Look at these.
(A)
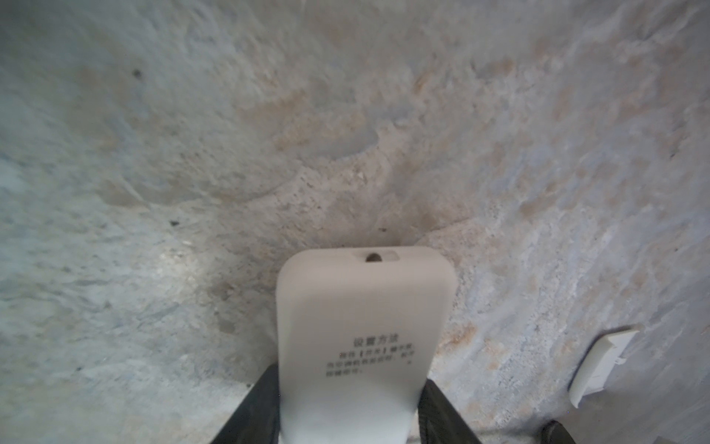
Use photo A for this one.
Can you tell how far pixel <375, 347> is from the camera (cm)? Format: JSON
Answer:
{"estimate_cm": 7.1}
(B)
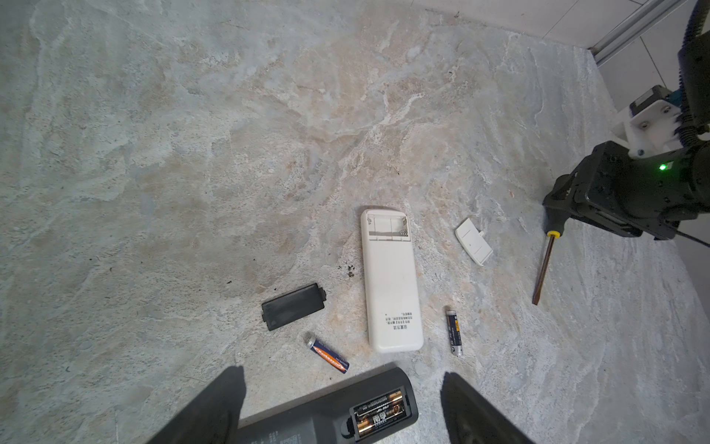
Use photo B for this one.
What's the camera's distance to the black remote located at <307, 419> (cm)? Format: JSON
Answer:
{"estimate_cm": 19.9}
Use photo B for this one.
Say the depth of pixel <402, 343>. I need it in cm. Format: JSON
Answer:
{"estimate_cm": 23.1}
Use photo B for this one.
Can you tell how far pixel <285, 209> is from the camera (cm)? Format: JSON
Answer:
{"estimate_cm": 25.3}
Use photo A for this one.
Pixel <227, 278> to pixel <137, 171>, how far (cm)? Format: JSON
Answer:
{"estimate_cm": 3.4}
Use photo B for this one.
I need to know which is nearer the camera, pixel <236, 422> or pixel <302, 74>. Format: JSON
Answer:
{"estimate": "pixel <236, 422>"}
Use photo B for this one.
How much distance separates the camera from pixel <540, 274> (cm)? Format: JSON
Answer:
{"estimate_cm": 32.1}
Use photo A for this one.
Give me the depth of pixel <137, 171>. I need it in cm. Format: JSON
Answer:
{"estimate_cm": 6.0}
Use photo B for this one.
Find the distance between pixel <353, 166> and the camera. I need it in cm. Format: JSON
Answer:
{"estimate_cm": 28.8}
